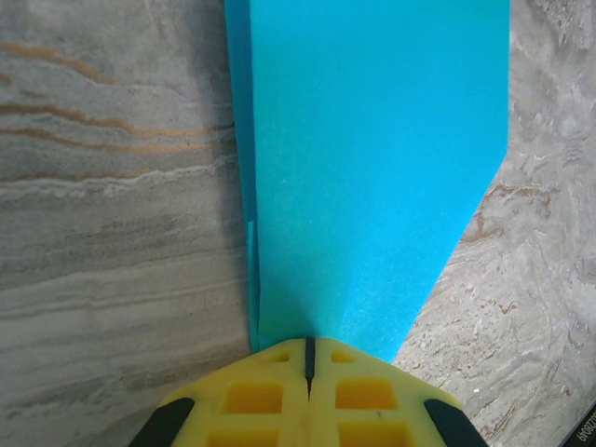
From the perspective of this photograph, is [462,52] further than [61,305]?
Yes

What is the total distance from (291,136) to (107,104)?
33 mm

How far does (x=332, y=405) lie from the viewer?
0.061m

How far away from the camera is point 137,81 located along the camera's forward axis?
0.060 meters

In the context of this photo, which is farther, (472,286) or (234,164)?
(472,286)

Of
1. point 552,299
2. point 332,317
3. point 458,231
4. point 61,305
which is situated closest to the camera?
point 61,305

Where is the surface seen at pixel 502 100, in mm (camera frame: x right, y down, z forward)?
(62, -39, 113)

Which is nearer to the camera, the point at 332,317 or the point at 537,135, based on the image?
the point at 332,317

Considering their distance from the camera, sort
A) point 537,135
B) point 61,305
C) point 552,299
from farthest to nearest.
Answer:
point 552,299 > point 537,135 > point 61,305

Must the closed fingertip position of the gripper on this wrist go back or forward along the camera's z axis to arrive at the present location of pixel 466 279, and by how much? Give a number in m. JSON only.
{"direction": "forward", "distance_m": 0.040}

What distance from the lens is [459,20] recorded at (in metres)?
0.094

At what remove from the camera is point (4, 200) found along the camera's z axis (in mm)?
54

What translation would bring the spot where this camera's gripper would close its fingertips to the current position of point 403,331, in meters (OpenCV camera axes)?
(0.030, -0.002, 0.020)

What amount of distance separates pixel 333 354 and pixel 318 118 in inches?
2.01

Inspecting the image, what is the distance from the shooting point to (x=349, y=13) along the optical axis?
7.3cm

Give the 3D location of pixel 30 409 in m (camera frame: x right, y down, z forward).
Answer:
(-0.046, 0.031, 0.061)

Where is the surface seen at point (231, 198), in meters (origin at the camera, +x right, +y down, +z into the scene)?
(-0.014, -0.005, 0.074)

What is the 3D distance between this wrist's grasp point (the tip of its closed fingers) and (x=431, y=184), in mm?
59

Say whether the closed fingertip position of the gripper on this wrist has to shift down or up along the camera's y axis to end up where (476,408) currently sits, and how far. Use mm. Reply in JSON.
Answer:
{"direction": "down", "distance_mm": 47}

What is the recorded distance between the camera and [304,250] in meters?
0.081

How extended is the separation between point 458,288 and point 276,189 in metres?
0.089

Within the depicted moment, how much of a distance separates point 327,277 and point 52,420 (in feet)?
0.194

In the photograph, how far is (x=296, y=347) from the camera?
8.3cm

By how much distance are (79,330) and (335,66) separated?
2.73 inches

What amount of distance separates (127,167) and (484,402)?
17.8cm

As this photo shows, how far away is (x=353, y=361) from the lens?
0.076 m

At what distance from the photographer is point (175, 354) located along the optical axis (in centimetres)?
7.4
